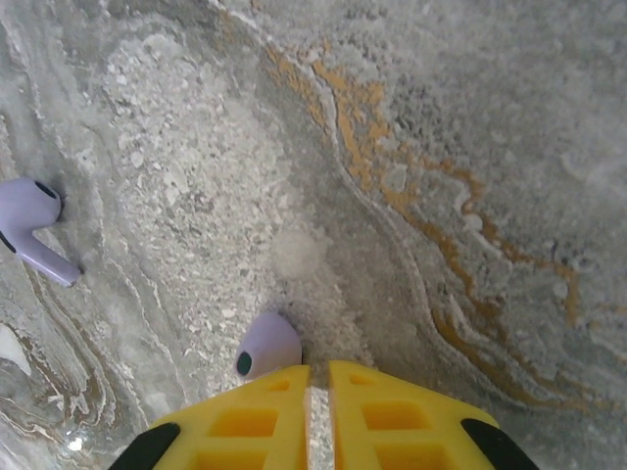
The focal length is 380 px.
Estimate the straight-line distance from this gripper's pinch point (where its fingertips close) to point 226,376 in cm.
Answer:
2.9

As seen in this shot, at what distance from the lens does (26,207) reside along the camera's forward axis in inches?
4.08

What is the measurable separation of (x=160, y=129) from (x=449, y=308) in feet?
0.255

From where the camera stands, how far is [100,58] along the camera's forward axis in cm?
9.2

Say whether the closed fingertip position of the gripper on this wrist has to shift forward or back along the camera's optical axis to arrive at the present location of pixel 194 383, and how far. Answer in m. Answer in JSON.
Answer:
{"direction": "forward", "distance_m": 0.018}

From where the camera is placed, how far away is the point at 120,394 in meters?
0.125

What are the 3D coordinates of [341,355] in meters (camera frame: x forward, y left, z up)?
(0.092, -0.006, -0.029)

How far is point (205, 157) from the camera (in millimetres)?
89

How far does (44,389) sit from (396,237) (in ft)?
0.472

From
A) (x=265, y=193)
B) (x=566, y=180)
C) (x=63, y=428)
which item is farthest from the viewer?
(x=63, y=428)

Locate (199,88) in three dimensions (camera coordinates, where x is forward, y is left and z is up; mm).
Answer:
(85, 26, 33)

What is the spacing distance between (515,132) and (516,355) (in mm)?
44

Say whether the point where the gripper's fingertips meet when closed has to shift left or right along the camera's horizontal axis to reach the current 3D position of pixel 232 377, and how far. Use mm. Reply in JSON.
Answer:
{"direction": "left", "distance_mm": 24}

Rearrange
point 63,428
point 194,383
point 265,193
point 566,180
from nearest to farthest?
point 566,180 < point 265,193 < point 194,383 < point 63,428

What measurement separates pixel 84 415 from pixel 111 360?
0.107ft

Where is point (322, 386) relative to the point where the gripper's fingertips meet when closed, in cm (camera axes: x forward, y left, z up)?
(0.3, -0.1, -0.3)

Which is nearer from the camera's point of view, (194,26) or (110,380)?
(194,26)

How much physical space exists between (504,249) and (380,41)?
0.148 feet

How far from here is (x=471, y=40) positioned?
6.5cm

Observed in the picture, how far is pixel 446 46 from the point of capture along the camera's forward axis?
2.61 inches

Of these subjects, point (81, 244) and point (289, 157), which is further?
point (81, 244)

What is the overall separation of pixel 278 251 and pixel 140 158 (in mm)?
43

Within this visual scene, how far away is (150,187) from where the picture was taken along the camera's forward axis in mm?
97

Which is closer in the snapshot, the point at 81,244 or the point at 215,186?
the point at 215,186

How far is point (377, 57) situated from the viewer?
0.071 meters

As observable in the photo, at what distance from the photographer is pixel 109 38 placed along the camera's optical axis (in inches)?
3.52

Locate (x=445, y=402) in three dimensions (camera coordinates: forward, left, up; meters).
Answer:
(0.069, -0.024, -0.031)
